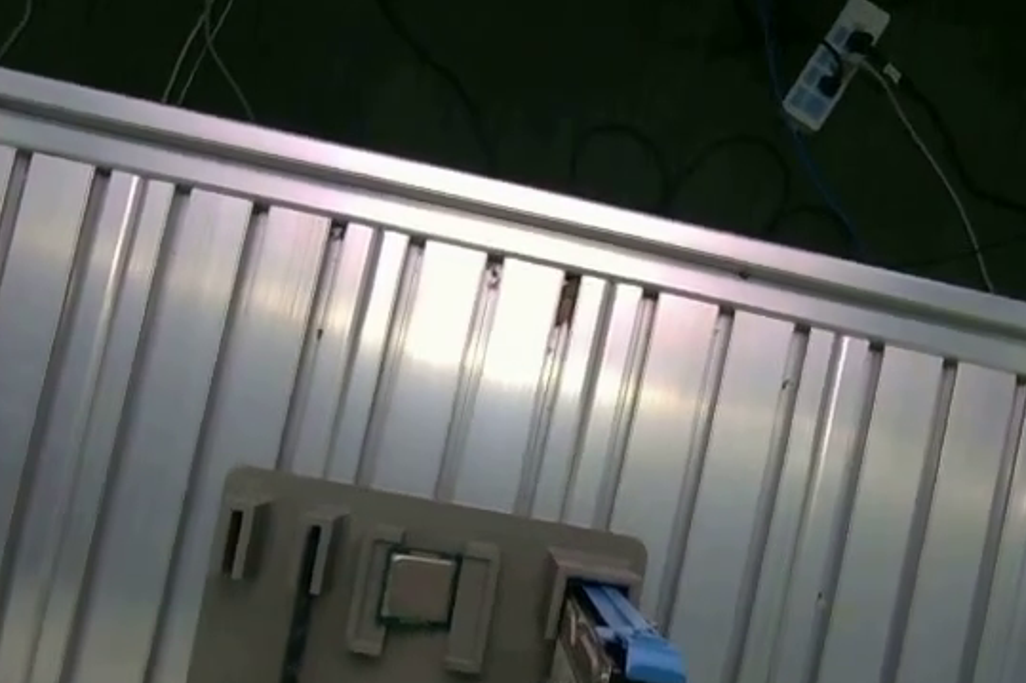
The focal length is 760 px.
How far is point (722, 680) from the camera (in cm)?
37.7
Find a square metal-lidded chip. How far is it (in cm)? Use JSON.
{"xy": [417, 598], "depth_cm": 35.5}
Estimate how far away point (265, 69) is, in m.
1.19
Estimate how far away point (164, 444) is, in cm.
36.9
